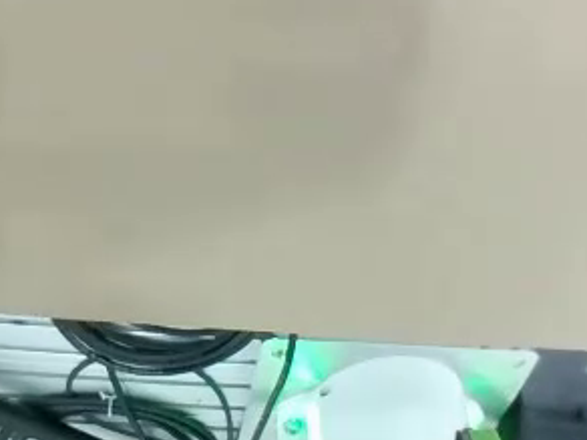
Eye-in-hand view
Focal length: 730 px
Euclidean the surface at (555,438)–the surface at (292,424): 1611mm
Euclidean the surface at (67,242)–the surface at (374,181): 133mm
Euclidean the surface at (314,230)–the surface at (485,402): 380mm
